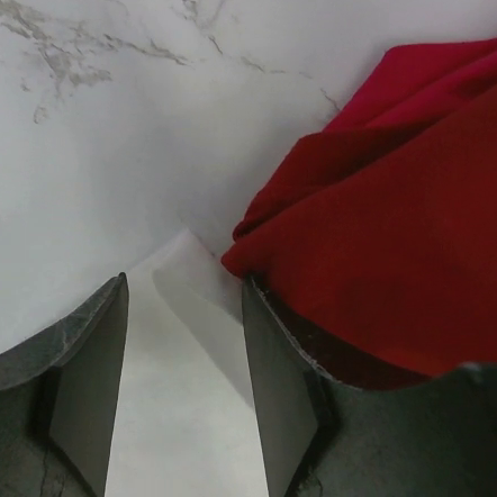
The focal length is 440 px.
What is the distance that the fingertips are from the cloth seen at x=397, y=229, in cm? Roughly 6.9 centimeters.
